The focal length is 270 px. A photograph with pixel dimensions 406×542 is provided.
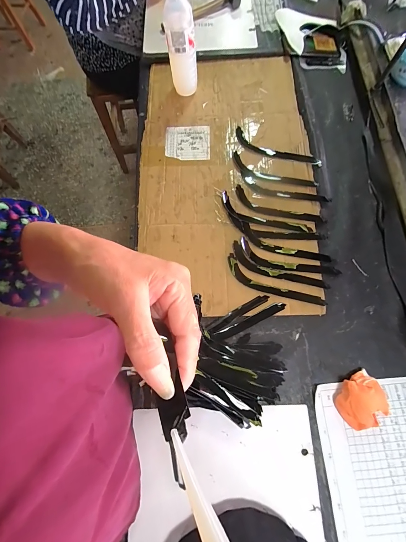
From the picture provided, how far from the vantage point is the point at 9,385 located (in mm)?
225

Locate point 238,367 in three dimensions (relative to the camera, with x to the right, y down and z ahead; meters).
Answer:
(0.065, 0.176, 0.489)

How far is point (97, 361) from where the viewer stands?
0.39 metres

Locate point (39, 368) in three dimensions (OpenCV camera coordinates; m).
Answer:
(-0.163, 0.097, 0.265)

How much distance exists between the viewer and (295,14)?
0.79 meters

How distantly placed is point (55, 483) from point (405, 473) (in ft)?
1.83

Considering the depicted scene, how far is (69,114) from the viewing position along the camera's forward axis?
188.8 cm

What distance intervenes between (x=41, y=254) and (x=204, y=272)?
388mm

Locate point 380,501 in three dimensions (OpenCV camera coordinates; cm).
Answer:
(29.9, 38.8, 44.8)

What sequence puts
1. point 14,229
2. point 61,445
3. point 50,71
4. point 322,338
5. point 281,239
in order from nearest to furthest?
point 14,229, point 61,445, point 322,338, point 281,239, point 50,71

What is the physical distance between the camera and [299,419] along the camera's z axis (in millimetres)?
480

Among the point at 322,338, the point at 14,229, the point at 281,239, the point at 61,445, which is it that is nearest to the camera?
the point at 14,229

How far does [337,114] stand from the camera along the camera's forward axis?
700 millimetres

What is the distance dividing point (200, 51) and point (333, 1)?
48.7cm

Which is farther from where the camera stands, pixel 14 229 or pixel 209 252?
pixel 209 252

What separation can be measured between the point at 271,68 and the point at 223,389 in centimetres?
84.1

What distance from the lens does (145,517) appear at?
452 mm

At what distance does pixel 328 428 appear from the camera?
1.578 feet

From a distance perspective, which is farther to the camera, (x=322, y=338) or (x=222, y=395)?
(x=322, y=338)

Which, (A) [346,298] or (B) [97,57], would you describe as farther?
(B) [97,57]

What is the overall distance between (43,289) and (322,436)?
51.2 cm

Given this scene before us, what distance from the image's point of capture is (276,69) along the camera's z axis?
2.440 ft

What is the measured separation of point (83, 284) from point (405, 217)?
0.64 m
